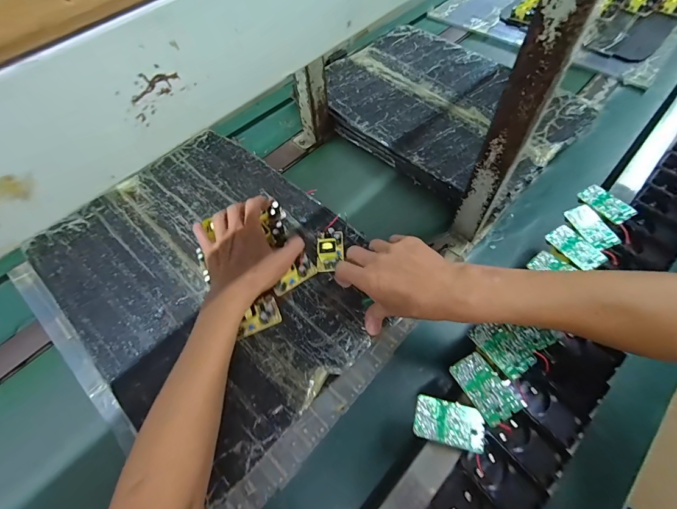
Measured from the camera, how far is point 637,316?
0.913 ft

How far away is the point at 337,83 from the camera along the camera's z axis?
2.275 ft

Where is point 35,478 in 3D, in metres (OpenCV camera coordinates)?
(-0.417, 0.307, 0.476)

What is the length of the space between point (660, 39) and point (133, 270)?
1.19 meters

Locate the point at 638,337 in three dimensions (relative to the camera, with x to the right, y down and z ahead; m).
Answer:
(0.247, 0.069, 0.283)

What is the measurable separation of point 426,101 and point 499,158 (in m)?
0.31

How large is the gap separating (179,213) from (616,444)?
2.153 ft

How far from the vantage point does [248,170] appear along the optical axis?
584mm

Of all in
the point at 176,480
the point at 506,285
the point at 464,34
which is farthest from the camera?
the point at 464,34

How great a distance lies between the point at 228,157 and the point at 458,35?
0.68 meters

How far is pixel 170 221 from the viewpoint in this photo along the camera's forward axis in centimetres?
53.8

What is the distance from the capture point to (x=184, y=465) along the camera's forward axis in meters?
0.29

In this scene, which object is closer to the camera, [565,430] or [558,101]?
[565,430]

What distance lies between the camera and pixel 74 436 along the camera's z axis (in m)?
0.54

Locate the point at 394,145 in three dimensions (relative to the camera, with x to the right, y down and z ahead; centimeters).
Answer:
(9.6, -18.6, 58.7)

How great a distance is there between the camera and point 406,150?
58.2 cm

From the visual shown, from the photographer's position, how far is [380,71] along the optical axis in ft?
2.32

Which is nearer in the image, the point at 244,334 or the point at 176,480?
the point at 176,480

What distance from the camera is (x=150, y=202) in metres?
0.56

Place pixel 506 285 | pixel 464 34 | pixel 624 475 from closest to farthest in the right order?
pixel 506 285, pixel 624 475, pixel 464 34

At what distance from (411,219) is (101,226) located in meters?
0.49

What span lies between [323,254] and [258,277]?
0.10 meters
